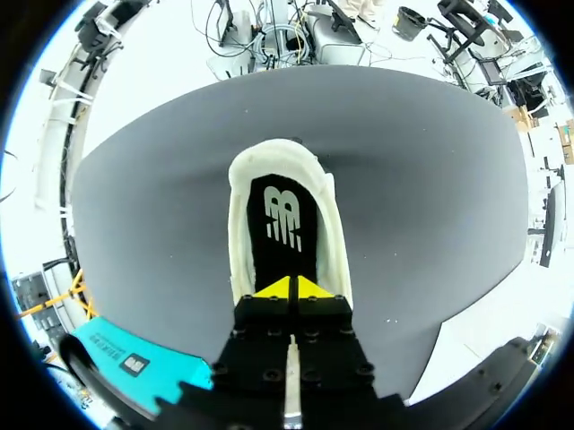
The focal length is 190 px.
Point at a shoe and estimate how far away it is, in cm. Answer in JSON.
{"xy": [283, 226], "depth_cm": 14.7}
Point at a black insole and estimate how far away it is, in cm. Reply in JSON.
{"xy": [282, 208], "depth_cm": 14.5}
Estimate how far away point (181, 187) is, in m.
0.20
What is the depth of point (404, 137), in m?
0.19
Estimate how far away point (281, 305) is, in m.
0.08
